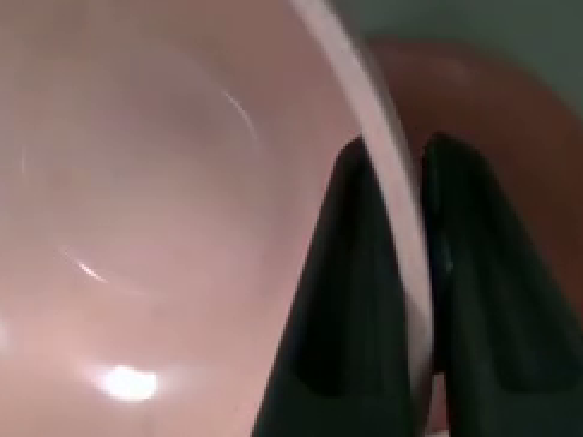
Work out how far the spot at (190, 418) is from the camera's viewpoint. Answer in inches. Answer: 6.6in.
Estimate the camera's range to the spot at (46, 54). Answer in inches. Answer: 6.5in.
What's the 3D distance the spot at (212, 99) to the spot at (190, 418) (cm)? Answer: 6.6cm.
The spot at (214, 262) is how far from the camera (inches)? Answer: 6.7in.
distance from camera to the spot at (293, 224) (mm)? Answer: 159mm.
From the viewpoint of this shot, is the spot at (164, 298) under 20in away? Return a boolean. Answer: True
